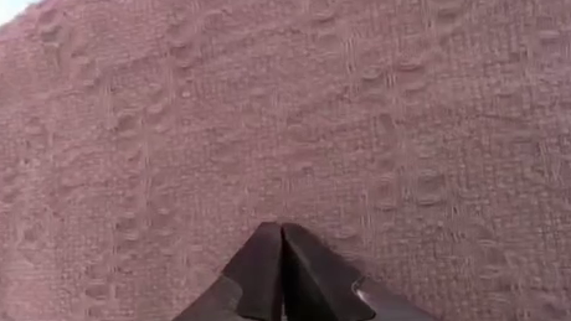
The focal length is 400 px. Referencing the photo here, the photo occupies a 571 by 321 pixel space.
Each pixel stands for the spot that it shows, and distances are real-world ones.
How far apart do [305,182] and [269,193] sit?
0.036 feet

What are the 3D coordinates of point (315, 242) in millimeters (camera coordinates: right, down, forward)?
(7, 19, 93)

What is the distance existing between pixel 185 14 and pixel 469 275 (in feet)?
0.356

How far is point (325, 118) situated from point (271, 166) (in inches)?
0.80

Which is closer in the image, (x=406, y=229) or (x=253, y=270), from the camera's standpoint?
(x=253, y=270)

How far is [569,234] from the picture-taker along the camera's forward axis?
98 mm

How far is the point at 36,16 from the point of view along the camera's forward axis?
0.452 ft

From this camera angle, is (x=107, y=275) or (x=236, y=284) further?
(x=107, y=275)

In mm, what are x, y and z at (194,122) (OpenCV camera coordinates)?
(-28, -12, 122)

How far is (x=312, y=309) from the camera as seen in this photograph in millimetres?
76

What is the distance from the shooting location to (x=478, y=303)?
0.101m

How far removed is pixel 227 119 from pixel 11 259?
3.79 inches

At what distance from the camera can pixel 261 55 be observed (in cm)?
11.9

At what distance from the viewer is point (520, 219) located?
0.101 metres

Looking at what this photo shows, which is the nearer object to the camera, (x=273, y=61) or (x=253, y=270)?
(x=253, y=270)

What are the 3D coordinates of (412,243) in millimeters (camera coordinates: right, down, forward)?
(32, 21, 105)

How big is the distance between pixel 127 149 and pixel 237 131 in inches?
1.52

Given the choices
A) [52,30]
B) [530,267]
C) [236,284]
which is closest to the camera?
[236,284]

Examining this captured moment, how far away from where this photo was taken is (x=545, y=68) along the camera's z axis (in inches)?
4.01

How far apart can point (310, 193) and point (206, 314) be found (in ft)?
0.189

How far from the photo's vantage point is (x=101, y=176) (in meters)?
0.128

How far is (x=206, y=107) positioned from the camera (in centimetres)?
12.1

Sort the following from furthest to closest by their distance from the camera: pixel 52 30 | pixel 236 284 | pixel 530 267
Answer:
pixel 52 30 > pixel 530 267 > pixel 236 284
